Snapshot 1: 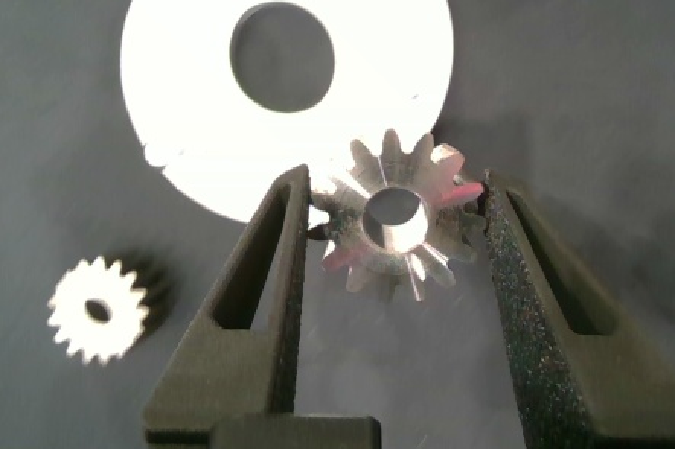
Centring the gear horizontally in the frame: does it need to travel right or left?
right

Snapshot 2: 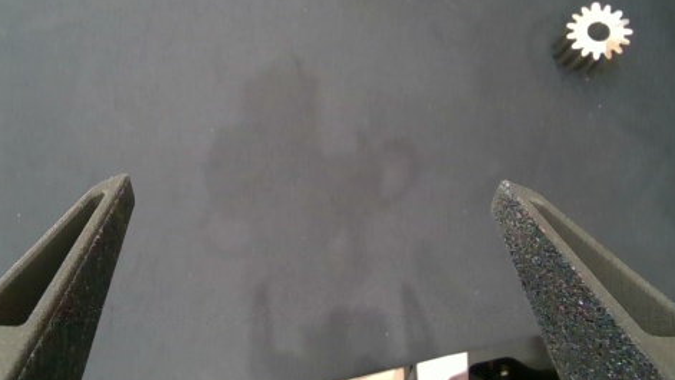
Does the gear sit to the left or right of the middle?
right

